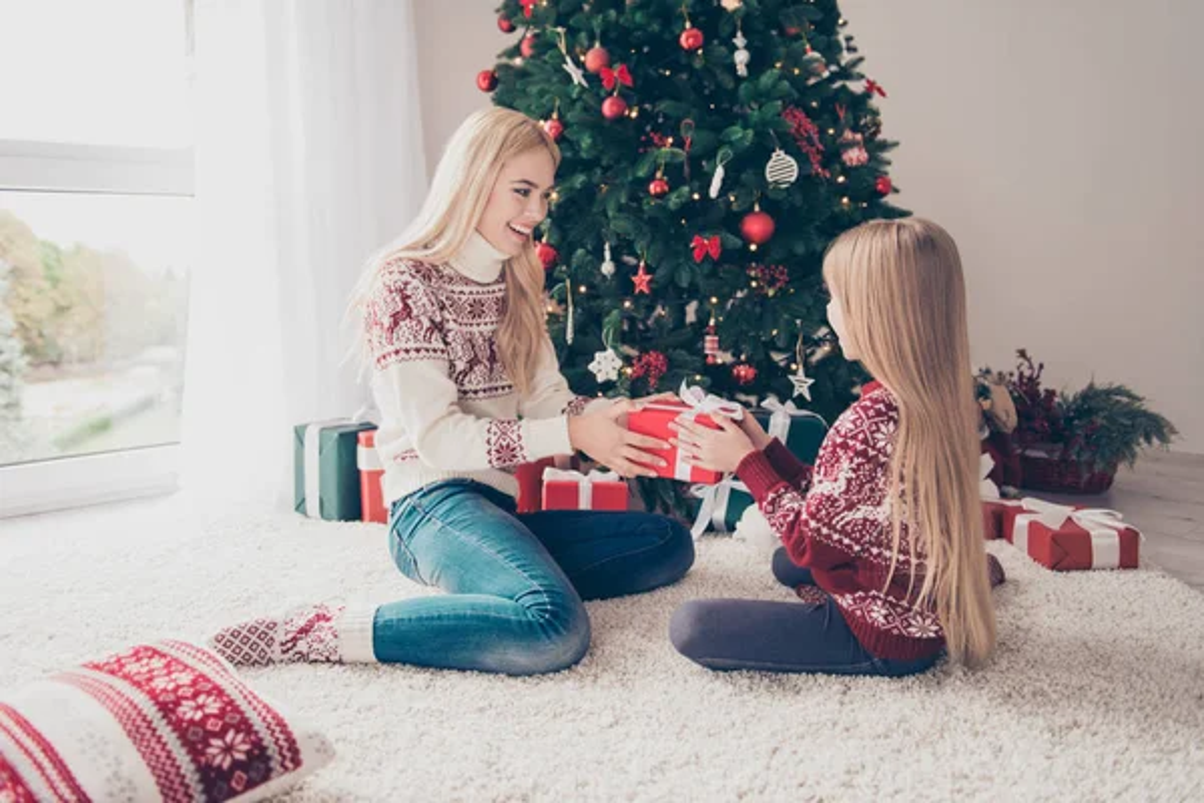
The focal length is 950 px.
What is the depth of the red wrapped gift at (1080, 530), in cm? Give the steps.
Edges: (1002, 528), (1140, 549)
Physical size ≈ 29.8 cm
Size in the image = √((1140 - 1002)² + (549 - 528)²) = 140 px
Distance = focal length · physical size / size in the image = 950 · 29.8 / 140 = 202.2 cm
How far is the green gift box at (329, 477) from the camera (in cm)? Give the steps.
Edges: (336, 420), (336, 521)
Physical size ≈ 26.0 cm
Size in the image = 521 - 420 = 101 px
Distance = focal length · physical size / size in the image = 950 · 26.0 / 101 = 244.6 cm
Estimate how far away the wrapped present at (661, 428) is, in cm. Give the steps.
Edges: (627, 417), (741, 417)
Physical size ≈ 20.1 cm
Size in the image = 741 - 627 = 114 px
Distance = focal length · physical size / size in the image = 950 · 20.1 / 114 = 167.5 cm
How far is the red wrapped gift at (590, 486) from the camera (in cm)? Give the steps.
Edges: (541, 488), (629, 490)
Physical size ≈ 20.5 cm
Size in the image = √((629 - 541)² + (490 - 488)²) = 88 px
Distance = focal length · physical size / size in the image = 950 · 20.5 / 88 = 221.3 cm
